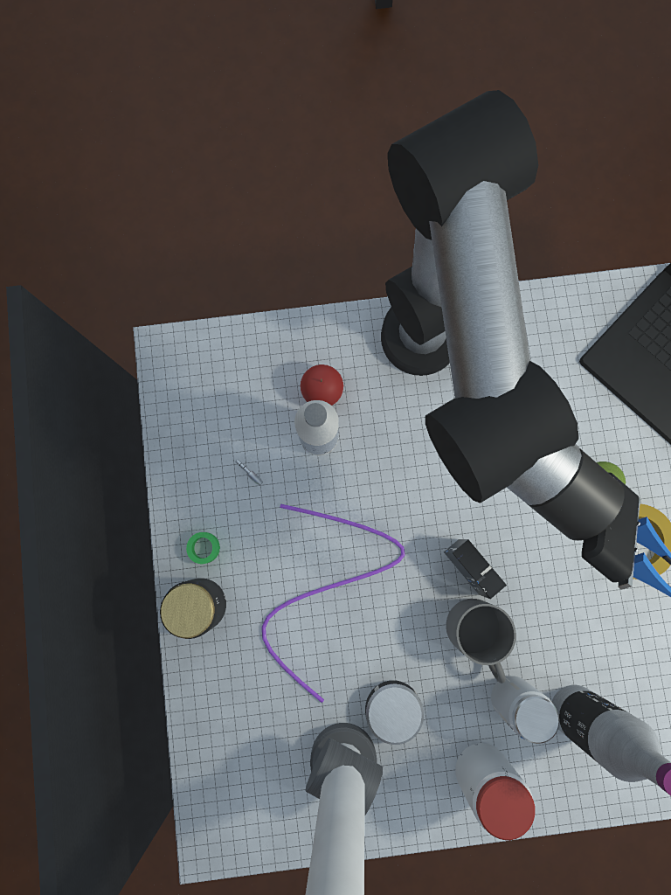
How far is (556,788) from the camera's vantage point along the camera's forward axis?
3.214 feet

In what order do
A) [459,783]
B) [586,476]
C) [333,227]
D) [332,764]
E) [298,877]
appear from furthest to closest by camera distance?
[333,227], [298,877], [459,783], [332,764], [586,476]

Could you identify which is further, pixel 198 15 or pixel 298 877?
pixel 198 15

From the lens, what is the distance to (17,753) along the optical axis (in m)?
1.757

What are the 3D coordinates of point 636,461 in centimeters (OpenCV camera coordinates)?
(47.8, 2.2, 104.9)

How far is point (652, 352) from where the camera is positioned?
1.060m

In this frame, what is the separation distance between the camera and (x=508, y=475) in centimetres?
59.9

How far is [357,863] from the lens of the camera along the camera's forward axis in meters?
0.663

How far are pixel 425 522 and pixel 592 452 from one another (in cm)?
29.0

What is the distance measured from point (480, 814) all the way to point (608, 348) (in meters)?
0.711

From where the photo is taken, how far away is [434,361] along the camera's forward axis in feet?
3.400

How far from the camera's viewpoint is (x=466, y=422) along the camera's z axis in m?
0.590

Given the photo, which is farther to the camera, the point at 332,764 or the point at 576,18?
the point at 576,18

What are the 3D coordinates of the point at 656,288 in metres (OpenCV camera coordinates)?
(0.524, -0.259, 1.077)

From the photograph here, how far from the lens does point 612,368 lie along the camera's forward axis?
1.058 m

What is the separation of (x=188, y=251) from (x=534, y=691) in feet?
5.141

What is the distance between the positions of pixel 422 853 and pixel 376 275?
1582 mm
